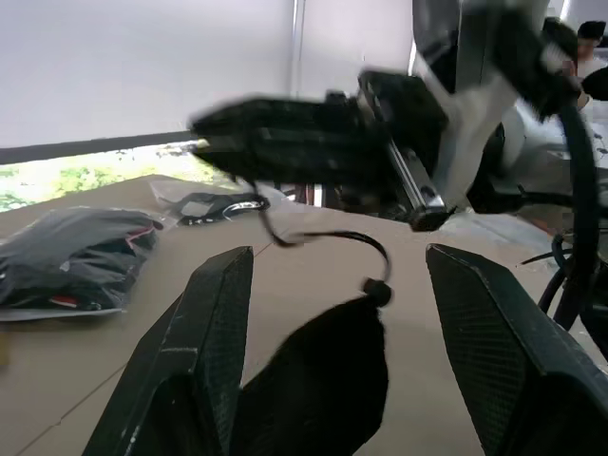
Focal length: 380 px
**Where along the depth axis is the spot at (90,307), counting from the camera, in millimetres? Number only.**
311

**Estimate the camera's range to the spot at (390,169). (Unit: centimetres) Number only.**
15.0

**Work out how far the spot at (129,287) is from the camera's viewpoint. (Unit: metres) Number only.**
0.348

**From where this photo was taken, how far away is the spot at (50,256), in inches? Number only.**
13.2

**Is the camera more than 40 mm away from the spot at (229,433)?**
yes

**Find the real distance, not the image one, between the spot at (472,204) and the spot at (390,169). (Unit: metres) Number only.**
0.061

